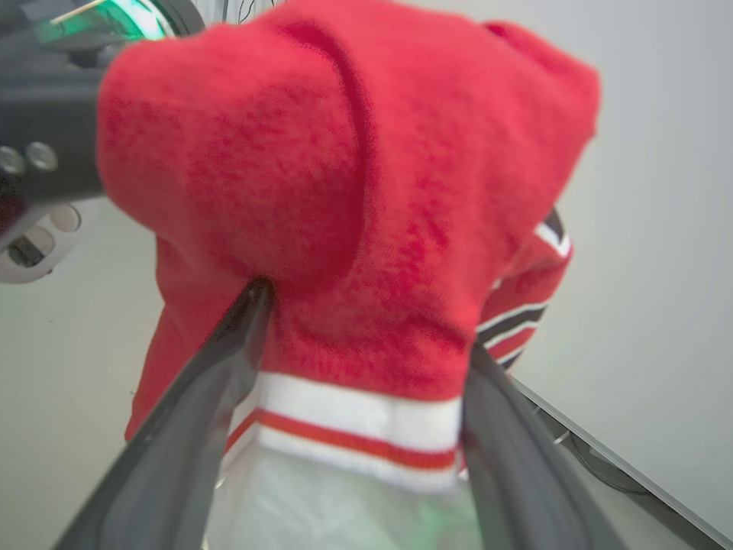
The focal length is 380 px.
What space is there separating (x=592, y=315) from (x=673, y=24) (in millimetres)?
396

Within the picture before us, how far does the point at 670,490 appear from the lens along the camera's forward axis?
59.2 cm

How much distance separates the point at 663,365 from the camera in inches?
21.64

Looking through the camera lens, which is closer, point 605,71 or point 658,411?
point 605,71

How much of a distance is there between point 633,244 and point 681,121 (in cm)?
16.4

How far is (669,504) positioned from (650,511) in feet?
0.14

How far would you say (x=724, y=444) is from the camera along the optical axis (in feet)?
1.72

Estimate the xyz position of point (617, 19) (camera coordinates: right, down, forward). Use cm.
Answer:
(31.5, -32.2, 46.6)

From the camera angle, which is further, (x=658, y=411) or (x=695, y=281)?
(x=658, y=411)

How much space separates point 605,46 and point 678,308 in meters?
0.36

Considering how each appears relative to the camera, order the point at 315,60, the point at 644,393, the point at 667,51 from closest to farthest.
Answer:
the point at 315,60, the point at 667,51, the point at 644,393

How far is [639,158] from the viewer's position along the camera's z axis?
1.631 feet

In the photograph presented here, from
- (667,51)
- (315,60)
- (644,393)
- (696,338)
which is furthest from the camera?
(644,393)

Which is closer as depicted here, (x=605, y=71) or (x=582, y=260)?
(x=605, y=71)

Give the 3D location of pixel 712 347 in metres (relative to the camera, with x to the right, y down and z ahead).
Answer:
(0.462, 0.097, 0.503)

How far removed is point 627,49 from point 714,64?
0.314 feet

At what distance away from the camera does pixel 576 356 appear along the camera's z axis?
636 millimetres

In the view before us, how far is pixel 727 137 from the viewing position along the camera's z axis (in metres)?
0.43

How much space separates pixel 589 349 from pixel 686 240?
218mm

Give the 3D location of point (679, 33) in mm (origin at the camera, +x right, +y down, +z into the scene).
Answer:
(367, -282, 430)

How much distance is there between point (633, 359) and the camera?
57.6 centimetres

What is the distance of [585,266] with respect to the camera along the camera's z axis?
0.58 metres

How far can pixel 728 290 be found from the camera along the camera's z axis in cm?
47.4
